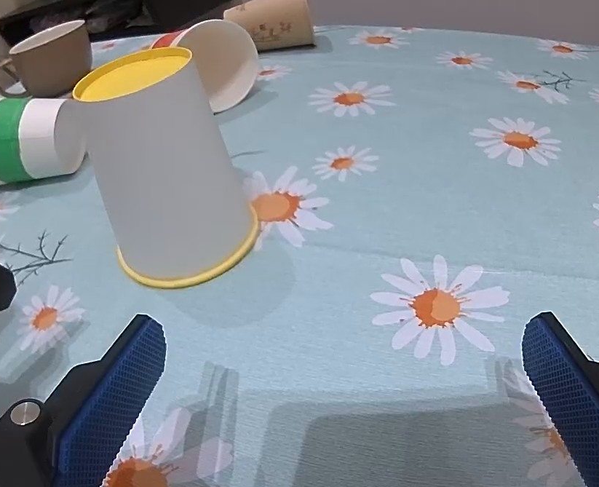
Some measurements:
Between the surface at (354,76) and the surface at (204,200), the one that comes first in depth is the surface at (204,200).
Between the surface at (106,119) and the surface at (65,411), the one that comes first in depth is the surface at (65,411).
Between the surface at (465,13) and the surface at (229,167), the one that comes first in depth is the surface at (229,167).
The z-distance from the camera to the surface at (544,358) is 93 mm.
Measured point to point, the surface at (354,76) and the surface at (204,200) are 230 mm apart.
